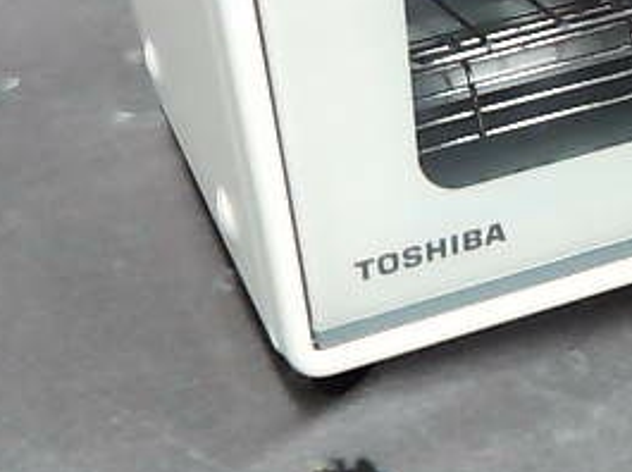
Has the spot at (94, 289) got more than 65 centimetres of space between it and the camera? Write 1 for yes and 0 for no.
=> 0
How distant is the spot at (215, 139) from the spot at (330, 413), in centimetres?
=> 8.4 centimetres
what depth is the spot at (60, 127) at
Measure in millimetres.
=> 496 millimetres
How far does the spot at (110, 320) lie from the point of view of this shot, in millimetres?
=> 361 millimetres
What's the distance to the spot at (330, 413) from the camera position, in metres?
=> 0.307 metres
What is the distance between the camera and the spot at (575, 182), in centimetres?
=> 27.9 centimetres
